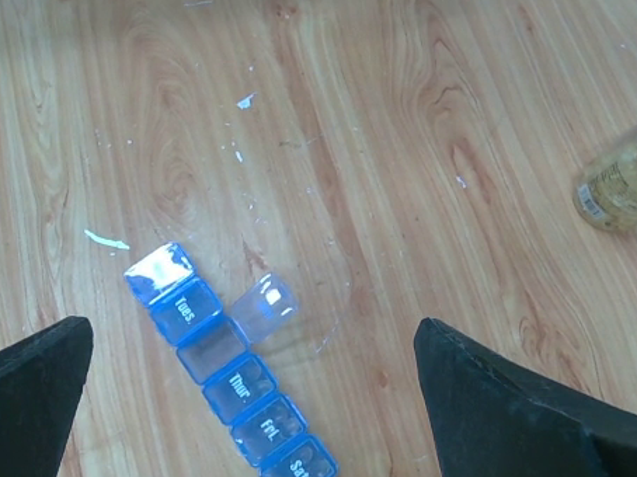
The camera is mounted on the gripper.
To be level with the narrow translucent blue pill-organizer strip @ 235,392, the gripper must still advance 66 mm.
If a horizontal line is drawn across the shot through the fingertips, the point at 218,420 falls below it.
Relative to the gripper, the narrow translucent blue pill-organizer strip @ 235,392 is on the left.
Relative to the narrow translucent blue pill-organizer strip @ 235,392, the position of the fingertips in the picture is higher.
